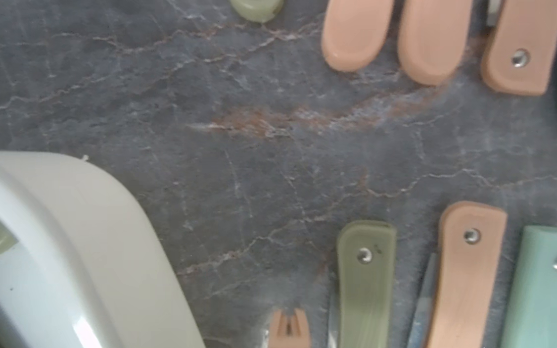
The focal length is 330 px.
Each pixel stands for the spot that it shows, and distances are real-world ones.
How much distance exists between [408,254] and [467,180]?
0.117 ft

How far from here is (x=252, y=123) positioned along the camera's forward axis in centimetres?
12.9

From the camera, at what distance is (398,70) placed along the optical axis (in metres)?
0.124

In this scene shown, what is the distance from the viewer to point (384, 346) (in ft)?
0.418

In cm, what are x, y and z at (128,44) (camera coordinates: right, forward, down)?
(-5.7, 12.7, -4.6)

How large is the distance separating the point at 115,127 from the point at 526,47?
15.3cm

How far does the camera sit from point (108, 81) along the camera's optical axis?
0.129m

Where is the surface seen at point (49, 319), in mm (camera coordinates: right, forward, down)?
(-93, 138, 55)

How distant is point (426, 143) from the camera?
0.127m

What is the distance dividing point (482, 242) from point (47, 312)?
0.172 metres

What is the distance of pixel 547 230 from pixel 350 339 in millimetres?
84

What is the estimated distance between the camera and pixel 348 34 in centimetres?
11.4

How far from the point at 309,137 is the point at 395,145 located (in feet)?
0.109

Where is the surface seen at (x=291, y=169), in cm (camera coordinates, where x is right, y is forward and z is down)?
(0.5, 13.0, -0.2)

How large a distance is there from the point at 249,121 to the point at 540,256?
0.390ft

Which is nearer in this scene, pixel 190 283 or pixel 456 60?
pixel 456 60

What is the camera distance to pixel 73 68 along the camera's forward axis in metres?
0.129

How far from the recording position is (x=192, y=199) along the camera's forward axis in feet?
0.437

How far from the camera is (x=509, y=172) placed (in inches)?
4.98

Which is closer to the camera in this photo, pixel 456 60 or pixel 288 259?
pixel 456 60
